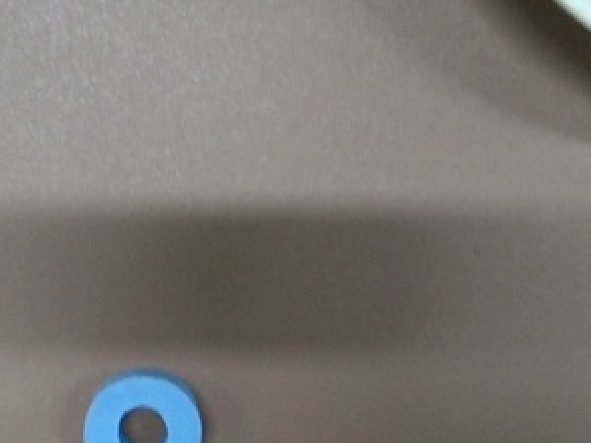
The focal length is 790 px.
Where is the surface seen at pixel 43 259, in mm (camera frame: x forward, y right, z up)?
(163, -54, -8)

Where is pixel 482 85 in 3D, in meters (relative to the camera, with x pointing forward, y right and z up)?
(0.173, 0.039, 0.029)

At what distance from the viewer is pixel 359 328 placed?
6.85 inches

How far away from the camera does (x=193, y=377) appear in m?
0.170

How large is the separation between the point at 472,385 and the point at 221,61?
0.295 feet

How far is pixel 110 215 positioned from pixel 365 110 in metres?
0.059

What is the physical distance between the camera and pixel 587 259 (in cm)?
17.9

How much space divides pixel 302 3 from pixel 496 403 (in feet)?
0.320

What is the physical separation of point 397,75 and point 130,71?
5.7 centimetres

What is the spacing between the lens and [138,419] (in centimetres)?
16.7

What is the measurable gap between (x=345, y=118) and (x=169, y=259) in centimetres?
4.8

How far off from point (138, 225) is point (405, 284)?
0.059m

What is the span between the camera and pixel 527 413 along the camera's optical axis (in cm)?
18.1

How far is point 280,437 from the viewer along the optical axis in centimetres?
17.4

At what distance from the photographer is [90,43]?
0.527 feet

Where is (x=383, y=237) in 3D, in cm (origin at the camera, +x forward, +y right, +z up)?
(17.3, 1.8, -0.3)

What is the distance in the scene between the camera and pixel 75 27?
0.524ft

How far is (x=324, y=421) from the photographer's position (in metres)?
0.175
